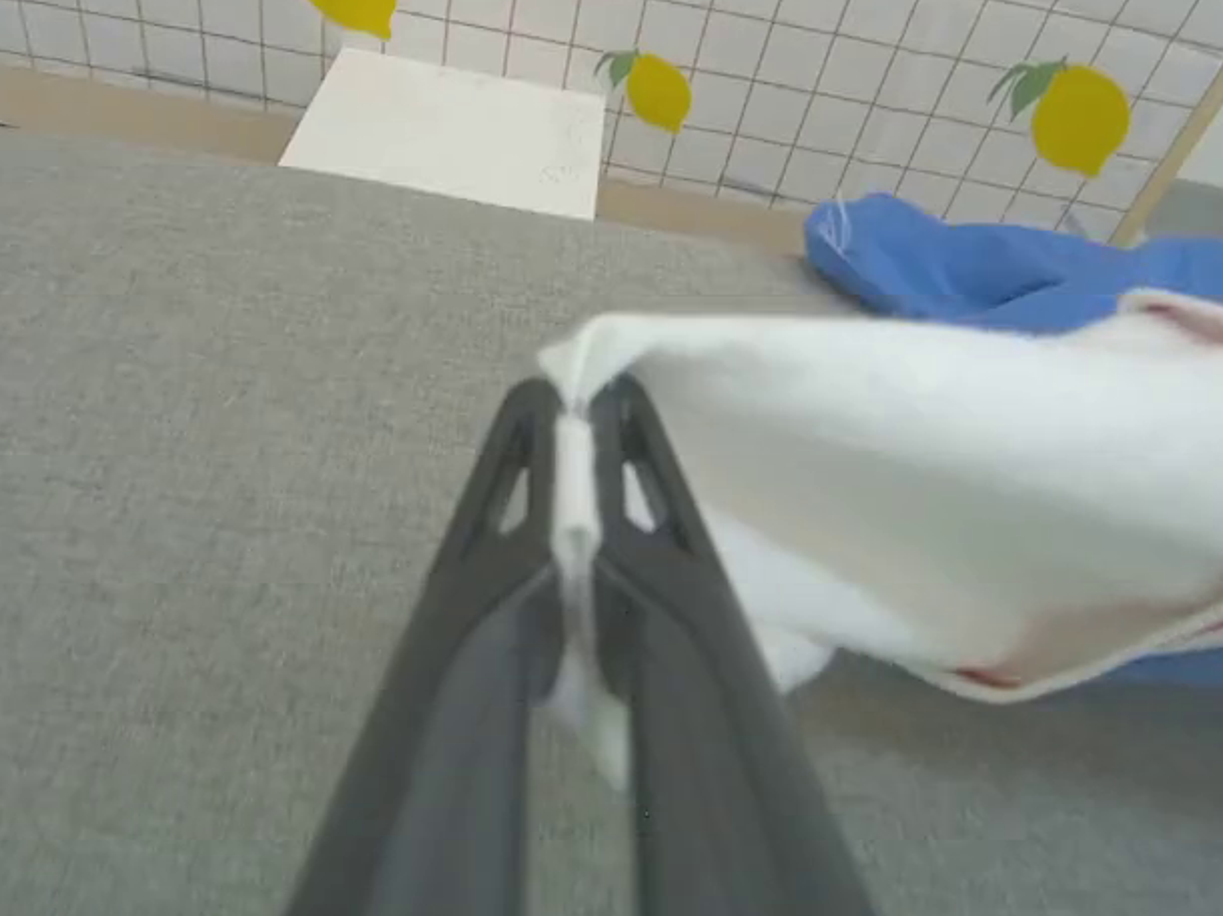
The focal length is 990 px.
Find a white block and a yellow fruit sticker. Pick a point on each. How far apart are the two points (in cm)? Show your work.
White block: at (420, 127), depth ≈ 66.7 cm
Yellow fruit sticker: at (1077, 127), depth ≈ 70.4 cm
Gap across the image ≈ 46.8 cm
Depth gap = 70.4 - 66.7 = 3.7 cm
Straight-line distance = √(gap across the image² + depth gap²) = √(46.8² + 3.7²) = 46.9 cm
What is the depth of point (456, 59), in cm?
72.0
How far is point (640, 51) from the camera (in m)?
0.701
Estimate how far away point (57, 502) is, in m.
0.203
